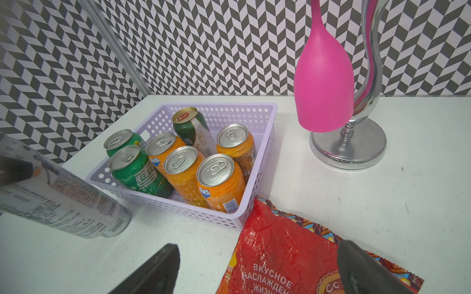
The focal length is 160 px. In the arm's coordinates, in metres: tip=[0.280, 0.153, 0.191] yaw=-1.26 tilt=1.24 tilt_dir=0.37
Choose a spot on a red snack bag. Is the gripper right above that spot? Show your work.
Red snack bag: pixel (283, 259)
Spot straight below the gripper: (272, 291)
Error right in the picture ≈ 0.020 m
Error up in the picture ≈ 0.025 m
Picture right, in the arm's axes = (cos(yaw), sin(yaw)) = (cos(-1.26), sin(-1.26)) = (0.306, -0.952)
Picture up, in the arm's axes = (-sin(yaw), cos(yaw)) = (0.952, 0.306)
Move = error right · picture right + error up · picture up = 0.020 · (0.306, -0.952) + 0.025 · (0.952, 0.306) = (0.030, -0.011) m
New position = tip + move = (0.280, 0.153) + (0.030, -0.011) = (0.310, 0.142) m
Length of the move = √(0.030² + (-0.011)²) = 0.032 m
Lined up (within 0.02 m)? 0.032 ≥ 0.02, so no
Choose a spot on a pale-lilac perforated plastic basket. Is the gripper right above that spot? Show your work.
Pale-lilac perforated plastic basket: pixel (252, 114)
Spot straight below the gripper: (272, 291)
Error right in the picture ≈ -0.008 m
Error up in the picture ≈ 0.300 m
Picture right, in the arm's axes = (cos(yaw), sin(yaw)) = (cos(-1.26), sin(-1.26)) = (0.306, -0.952)
Picture up, in the arm's axes = (-sin(yaw), cos(yaw)) = (0.952, 0.306)
Move = error right · picture right + error up · picture up = -0.008 · (0.306, -0.952) + 0.300 · (0.952, 0.306) = (0.283, 0.099) m
New position = tip + move = (0.280, 0.153) + (0.283, 0.099) = (0.563, 0.252) m
Length of the move = √(0.283² + 0.099²) = 0.300 m
Lined up (within 0.02 m)? 0.300 ≥ 0.02, so no
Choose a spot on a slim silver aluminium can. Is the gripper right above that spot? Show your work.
Slim silver aluminium can: pixel (79, 205)
Spot straight below the gripper: (272, 291)
Error right in the picture ≈ -0.266 m
Error up in the picture ≈ 0.084 m
Picture right, in the arm's axes = (cos(yaw), sin(yaw)) = (cos(-1.26), sin(-1.26)) = (0.306, -0.952)
Picture up, in the arm's axes = (-sin(yaw), cos(yaw)) = (0.952, 0.306)
Move = error right · picture right + error up · picture up = -0.266 · (0.306, -0.952) + 0.084 · (0.952, 0.306) = (-0.001, 0.279) m
New position = tip + move = (0.280, 0.153) + (-0.001, 0.279) = (0.279, 0.432) m
Length of the move = √((-0.001)² + 0.279²) = 0.279 m
Lined up (within 0.02 m)? 0.279 ≥ 0.02, so no
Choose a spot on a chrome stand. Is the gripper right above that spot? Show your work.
Chrome stand: pixel (350, 147)
Spot straight below the gripper: (272, 291)
Error right in the picture ≈ 0.177 m
Error up in the picture ≈ 0.204 m
Picture right, in the arm's axes = (cos(yaw), sin(yaw)) = (cos(-1.26), sin(-1.26)) = (0.306, -0.952)
Picture up, in the arm's axes = (-sin(yaw), cos(yaw)) = (0.952, 0.306)
Move = error right · picture right + error up · picture up = 0.177 · (0.306, -0.952) + 0.204 · (0.952, 0.306) = (0.248, -0.106) m
New position = tip + move = (0.280, 0.153) + (0.248, -0.106) = (0.528, 0.047) m
Length of the move = √(0.248² + (-0.106)²) = 0.270 m
Lined up (within 0.02 m)? 0.270 ≥ 0.02, so no
